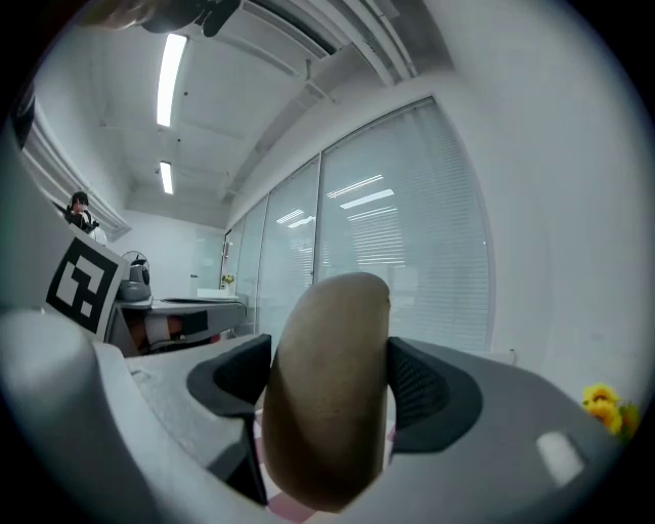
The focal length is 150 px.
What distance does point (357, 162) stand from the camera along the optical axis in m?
1.042

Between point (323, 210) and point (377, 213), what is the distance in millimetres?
490

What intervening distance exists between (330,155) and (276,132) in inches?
69.28

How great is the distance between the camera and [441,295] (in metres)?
0.603

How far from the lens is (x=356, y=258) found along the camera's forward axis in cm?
95.1

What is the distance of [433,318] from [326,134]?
179.4 cm

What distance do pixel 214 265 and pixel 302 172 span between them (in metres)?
3.850

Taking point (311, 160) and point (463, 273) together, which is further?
point (311, 160)

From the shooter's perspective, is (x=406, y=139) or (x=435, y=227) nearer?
(x=435, y=227)

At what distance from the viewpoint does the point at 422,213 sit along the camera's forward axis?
2.311 feet

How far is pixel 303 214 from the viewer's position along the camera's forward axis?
1.406 meters

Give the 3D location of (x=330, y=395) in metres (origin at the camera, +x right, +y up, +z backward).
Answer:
(0.000, -0.065, -0.062)

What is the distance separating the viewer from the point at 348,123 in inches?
44.52

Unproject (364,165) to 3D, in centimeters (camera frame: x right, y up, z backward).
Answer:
(25.8, 70.2, -99.3)

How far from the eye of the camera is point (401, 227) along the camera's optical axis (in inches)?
30.49

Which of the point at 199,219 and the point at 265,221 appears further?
the point at 199,219

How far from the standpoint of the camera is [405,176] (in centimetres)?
77.9
